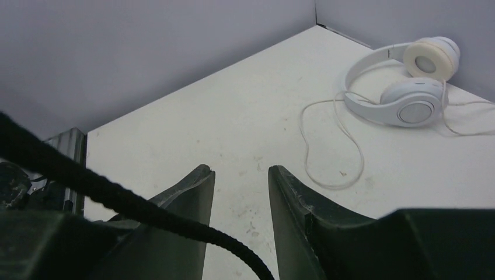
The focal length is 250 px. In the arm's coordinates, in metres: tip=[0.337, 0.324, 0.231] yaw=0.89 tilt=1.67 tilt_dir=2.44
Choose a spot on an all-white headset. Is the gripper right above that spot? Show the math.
All-white headset: pixel (410, 106)
Where the gripper would land: below the picture
Error right in the picture ≈ 0.220 m
Error up in the picture ≈ 0.213 m
Picture right, in the arm's axes = (cos(yaw), sin(yaw)) = (cos(0.89), sin(0.89)) = (0.629, 0.777)
Picture up, in the arm's axes = (-sin(yaw), cos(yaw)) = (-0.777, 0.629)
Move = error right × picture right + error up × picture up = 0.220 × (0.629, 0.777) + 0.213 × (-0.777, 0.629) = (-0.027, 0.305) m
Goal = tip + move = (0.337, 0.324) + (-0.027, 0.305) = (0.310, 0.629) m
Length of the move = √((-0.027)² + 0.305²) = 0.306 m
Lined up (within 0.02 m)? 0.306 ≥ 0.02, so no
